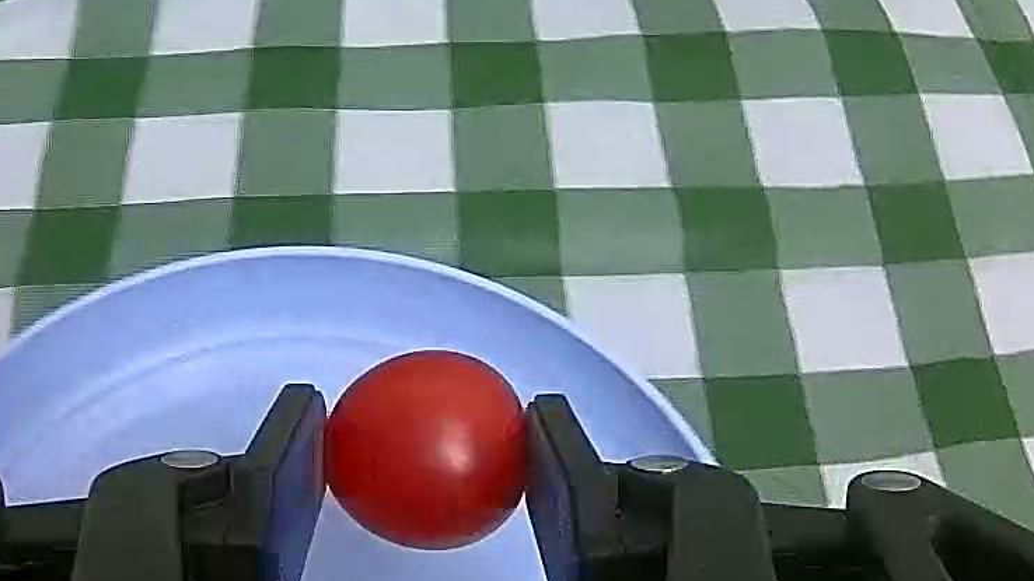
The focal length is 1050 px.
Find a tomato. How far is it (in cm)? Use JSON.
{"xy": [430, 447], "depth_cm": 13.2}
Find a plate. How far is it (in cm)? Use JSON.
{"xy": [157, 353], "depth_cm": 24.4}
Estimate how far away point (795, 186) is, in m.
0.291
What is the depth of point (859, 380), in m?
0.255
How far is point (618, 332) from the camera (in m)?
0.264
